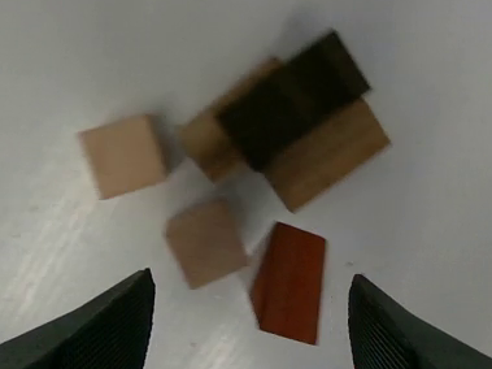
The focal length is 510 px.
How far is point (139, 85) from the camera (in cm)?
23.8
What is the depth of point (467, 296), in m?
0.28
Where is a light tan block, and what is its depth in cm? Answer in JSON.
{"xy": [123, 153], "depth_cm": 21.3}
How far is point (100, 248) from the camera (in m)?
0.25
